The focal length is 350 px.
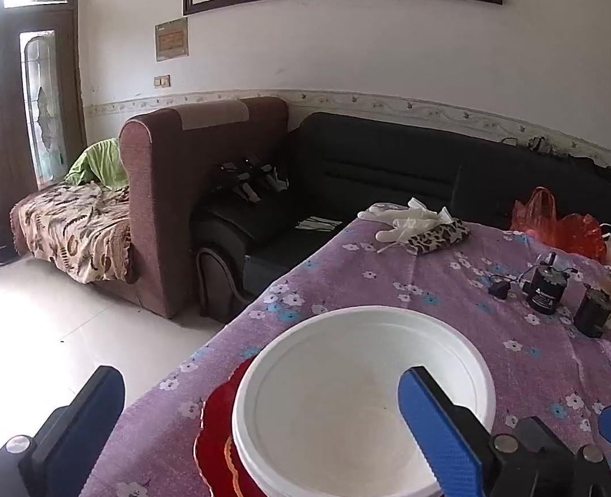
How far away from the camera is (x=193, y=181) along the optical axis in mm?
1338

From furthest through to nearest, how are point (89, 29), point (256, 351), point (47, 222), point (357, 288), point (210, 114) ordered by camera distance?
1. point (89, 29)
2. point (47, 222)
3. point (210, 114)
4. point (357, 288)
5. point (256, 351)

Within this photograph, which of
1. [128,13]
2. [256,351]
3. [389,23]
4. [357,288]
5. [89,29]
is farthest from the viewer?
[89,29]

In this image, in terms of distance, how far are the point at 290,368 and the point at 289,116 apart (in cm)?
191.0

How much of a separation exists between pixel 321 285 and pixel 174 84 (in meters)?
2.29

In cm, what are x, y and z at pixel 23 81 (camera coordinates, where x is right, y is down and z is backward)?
(-221.6, -142.3, -191.9)

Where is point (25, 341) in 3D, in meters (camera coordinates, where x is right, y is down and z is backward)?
(-1.336, 0.435, -1.249)

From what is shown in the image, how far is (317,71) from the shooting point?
1768mm

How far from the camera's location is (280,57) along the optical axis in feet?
5.93

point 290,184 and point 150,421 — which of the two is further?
point 290,184

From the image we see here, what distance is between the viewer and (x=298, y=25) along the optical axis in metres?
1.69

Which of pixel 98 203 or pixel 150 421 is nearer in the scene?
pixel 150 421

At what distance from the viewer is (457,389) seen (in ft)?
0.63

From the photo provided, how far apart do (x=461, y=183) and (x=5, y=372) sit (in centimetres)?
217.7

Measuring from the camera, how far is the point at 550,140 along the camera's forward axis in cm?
136.8

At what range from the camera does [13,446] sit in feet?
0.17

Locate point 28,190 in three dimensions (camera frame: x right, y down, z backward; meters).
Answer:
(-2.301, -0.537, -2.252)

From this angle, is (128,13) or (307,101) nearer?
(307,101)

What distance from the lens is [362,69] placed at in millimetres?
1666

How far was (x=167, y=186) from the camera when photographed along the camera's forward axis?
4.073 feet

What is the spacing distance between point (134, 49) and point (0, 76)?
3.760 feet

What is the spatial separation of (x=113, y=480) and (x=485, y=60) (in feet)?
6.30

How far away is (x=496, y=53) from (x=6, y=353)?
2.76 metres
